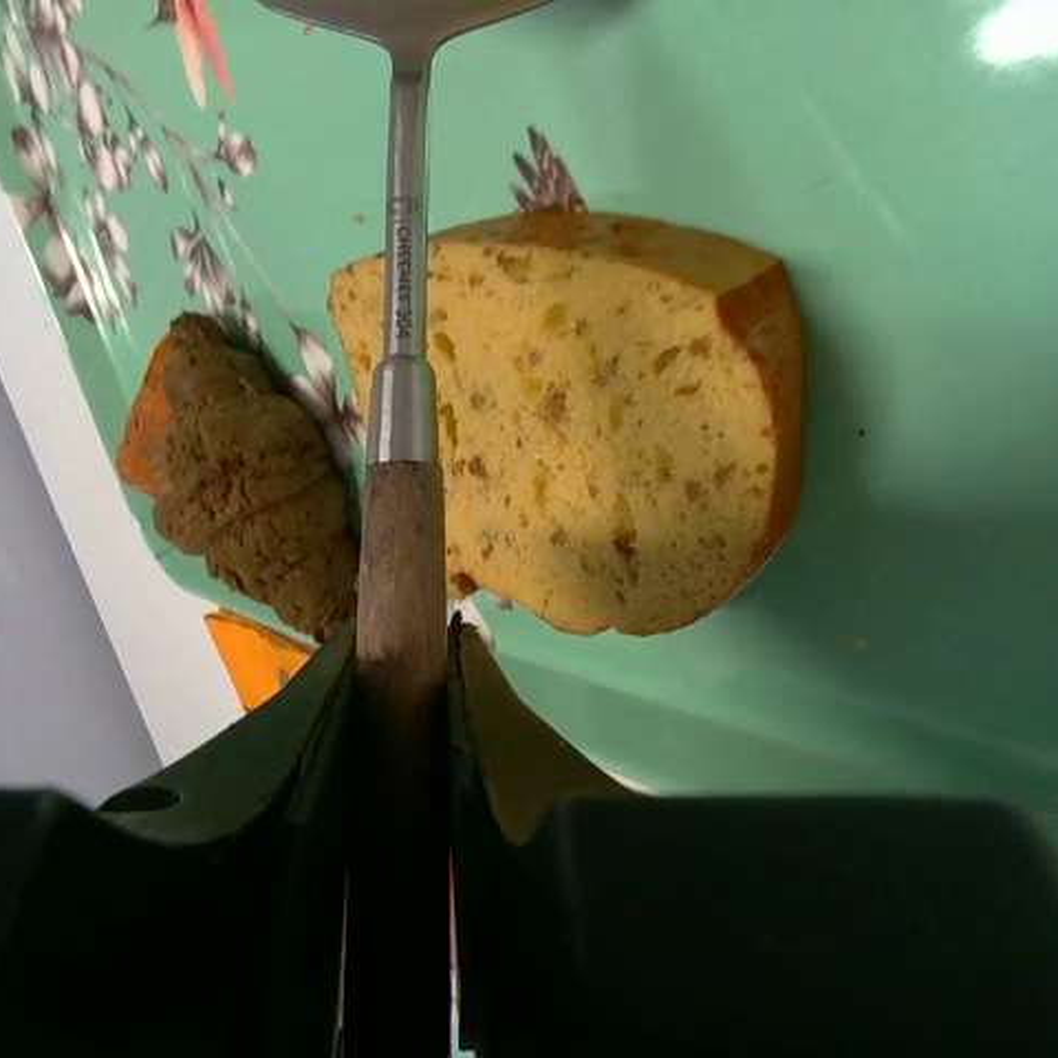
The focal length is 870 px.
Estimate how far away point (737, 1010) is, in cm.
2.9
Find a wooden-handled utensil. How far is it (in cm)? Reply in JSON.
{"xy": [395, 937], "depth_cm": 9.6}
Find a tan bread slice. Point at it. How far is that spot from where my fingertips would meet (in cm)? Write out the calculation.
Where the fingertips would meet: pixel (411, 638), depth ≈ 14.9 cm
Tan bread slice: pixel (616, 353), depth ≈ 14.0 cm
Forward = object depth − fingertip depth = 14.0 − 14.9 = -0.9 cm
Right of the fingertips ≈ 3.3 cm
Down from the fingertips ≈ -4.7 cm
Distance = √(forward² + right² + down²) = √((-0.9)² + 3.3² + (-4.7)²) = 5.8 cm
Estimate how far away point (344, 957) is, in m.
0.098
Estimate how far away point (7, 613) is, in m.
0.759
